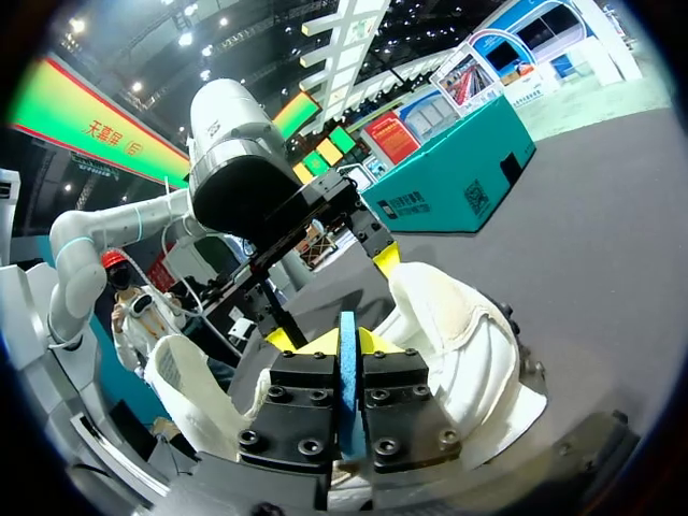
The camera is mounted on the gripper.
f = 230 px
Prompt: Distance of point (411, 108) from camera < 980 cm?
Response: yep

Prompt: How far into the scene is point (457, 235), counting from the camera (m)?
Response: 0.341 m

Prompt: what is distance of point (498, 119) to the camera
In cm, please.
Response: 30.6 cm

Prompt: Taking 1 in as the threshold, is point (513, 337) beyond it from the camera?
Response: yep

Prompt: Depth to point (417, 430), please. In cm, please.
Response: 4.9 cm

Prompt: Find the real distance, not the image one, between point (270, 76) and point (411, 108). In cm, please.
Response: 467.6 cm

